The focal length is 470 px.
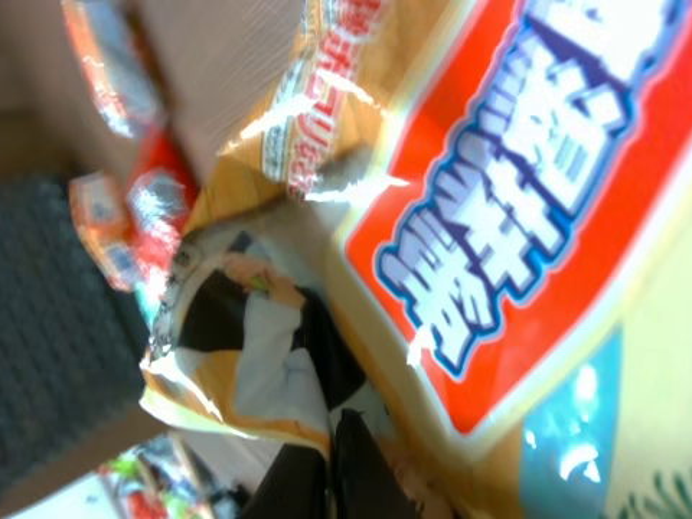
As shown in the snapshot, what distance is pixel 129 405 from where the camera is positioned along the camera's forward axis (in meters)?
0.647

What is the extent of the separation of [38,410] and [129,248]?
0.385 m

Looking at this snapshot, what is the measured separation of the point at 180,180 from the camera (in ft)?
0.966

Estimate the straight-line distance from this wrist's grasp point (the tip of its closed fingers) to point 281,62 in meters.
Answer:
0.141

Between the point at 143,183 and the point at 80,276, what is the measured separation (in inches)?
15.19

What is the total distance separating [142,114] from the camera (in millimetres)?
282

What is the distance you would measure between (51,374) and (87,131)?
0.310m

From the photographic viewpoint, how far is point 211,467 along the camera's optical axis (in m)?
0.730

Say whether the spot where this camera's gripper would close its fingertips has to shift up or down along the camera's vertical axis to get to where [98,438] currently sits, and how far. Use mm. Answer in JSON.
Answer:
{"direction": "down", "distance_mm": 284}

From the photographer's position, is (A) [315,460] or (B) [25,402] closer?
(A) [315,460]

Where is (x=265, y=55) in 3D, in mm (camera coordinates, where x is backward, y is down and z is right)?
(-186, -82, -32)

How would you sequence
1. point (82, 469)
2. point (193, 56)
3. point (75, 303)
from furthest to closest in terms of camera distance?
point (82, 469)
point (75, 303)
point (193, 56)

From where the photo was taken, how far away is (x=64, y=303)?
1.938 ft

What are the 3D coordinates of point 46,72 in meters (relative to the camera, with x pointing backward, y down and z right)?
(-0.551, -0.227, -0.364)

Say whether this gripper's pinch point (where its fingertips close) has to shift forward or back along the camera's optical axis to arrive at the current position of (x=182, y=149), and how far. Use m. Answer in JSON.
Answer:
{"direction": "forward", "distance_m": 0.200}

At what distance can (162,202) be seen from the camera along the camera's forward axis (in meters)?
0.292

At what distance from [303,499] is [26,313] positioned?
638mm

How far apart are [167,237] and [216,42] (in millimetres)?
130

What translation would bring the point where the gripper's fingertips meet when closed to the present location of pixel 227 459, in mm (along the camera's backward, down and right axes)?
(-498, 221, -149)

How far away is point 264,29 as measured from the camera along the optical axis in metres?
0.180

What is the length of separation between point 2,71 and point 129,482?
2.010 m

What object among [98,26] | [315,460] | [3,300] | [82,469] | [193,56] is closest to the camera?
[315,460]

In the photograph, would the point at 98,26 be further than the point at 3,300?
No

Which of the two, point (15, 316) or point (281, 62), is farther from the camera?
point (15, 316)

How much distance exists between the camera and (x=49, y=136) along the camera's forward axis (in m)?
0.735

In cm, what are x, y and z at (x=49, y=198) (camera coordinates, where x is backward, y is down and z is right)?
(-58.4, -7.9, -38.1)

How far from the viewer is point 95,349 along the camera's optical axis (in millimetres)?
615
